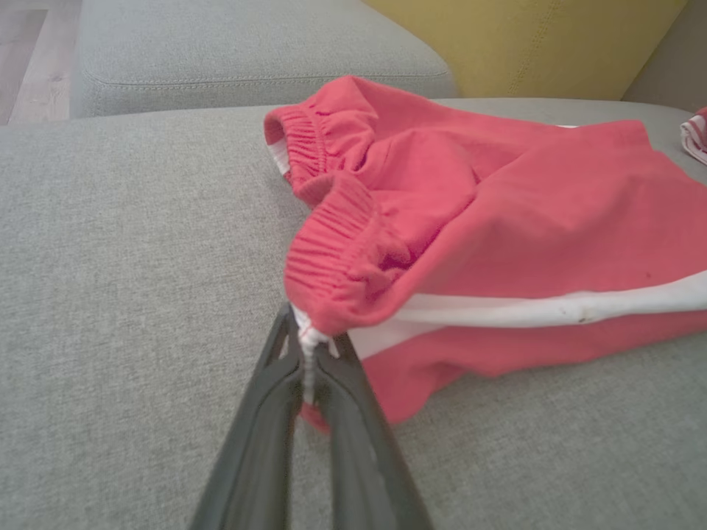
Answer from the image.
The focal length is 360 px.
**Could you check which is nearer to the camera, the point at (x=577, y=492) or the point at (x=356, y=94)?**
In the depth comparison of the point at (x=577, y=492) and the point at (x=356, y=94), the closer one is the point at (x=577, y=492).

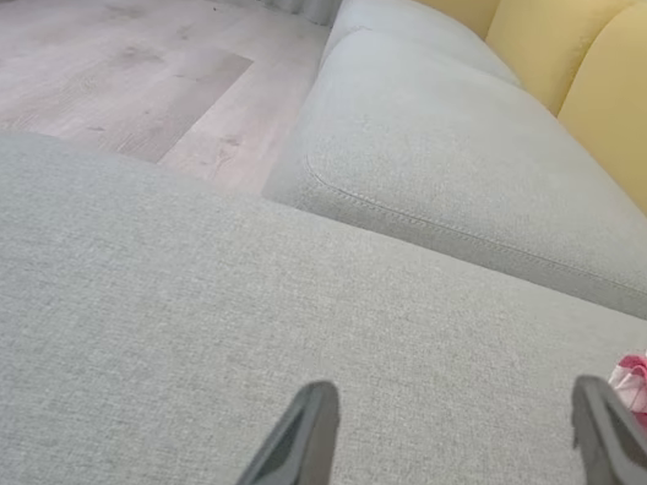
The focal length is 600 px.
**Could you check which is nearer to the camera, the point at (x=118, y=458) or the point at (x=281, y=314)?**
In the depth comparison of the point at (x=118, y=458) and the point at (x=281, y=314), the closer one is the point at (x=118, y=458).

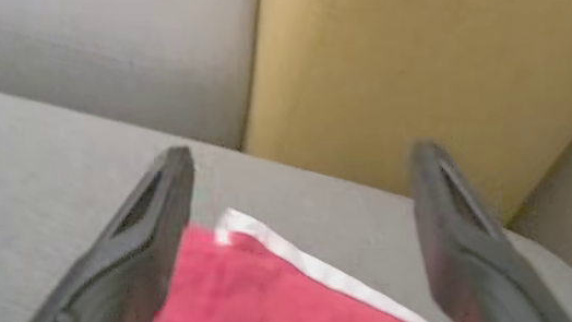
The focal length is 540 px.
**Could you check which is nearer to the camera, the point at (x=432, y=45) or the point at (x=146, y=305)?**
In the depth comparison of the point at (x=432, y=45) and the point at (x=146, y=305), the closer one is the point at (x=146, y=305).

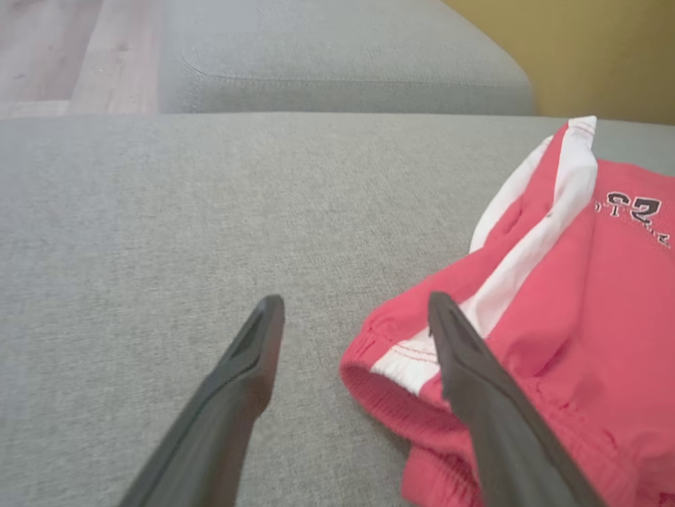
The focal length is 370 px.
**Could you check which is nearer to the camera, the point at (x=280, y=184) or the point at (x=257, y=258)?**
In the depth comparison of the point at (x=280, y=184) and the point at (x=257, y=258), the closer one is the point at (x=257, y=258).

